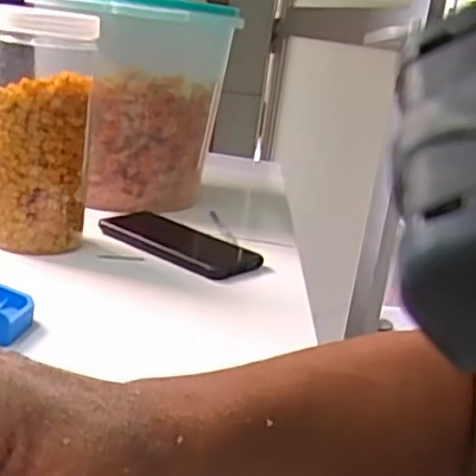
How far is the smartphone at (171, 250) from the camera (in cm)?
70.8
